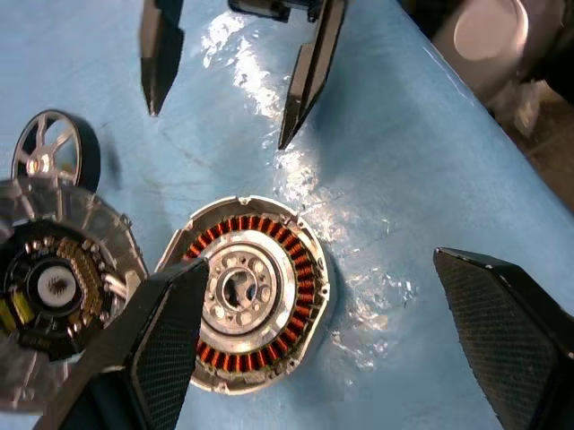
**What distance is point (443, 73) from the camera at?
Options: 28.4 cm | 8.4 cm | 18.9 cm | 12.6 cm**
18.9 cm

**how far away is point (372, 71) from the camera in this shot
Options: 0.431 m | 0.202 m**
0.202 m

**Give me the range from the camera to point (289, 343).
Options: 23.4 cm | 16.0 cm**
16.0 cm

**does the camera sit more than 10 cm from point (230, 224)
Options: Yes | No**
Yes

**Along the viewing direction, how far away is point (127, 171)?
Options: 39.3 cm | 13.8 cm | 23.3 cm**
23.3 cm

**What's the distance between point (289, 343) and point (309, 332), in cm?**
1.1 cm

